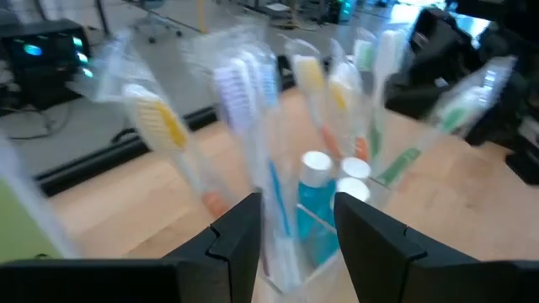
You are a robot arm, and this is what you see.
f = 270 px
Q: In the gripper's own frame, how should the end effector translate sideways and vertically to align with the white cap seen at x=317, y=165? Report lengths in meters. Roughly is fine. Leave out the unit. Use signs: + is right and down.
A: (0.02, 0.02)
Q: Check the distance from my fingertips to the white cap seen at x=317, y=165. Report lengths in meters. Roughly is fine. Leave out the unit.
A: 0.10
